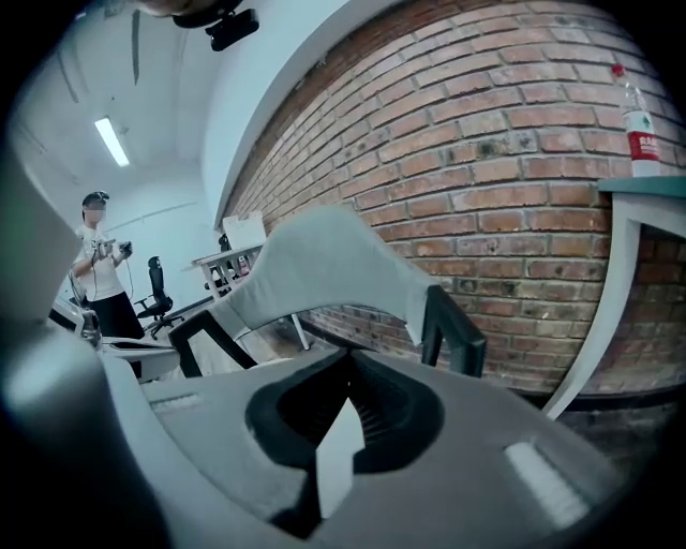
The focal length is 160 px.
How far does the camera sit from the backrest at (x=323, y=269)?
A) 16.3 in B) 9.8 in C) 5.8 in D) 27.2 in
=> A)
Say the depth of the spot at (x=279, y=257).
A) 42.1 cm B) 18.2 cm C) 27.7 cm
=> A)
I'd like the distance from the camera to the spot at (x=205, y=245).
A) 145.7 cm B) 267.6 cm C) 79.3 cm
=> B)
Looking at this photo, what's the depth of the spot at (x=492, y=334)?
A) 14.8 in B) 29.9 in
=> A)
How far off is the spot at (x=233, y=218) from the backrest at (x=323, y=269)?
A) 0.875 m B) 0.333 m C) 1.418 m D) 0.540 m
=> A)
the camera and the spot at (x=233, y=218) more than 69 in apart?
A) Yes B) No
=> B)
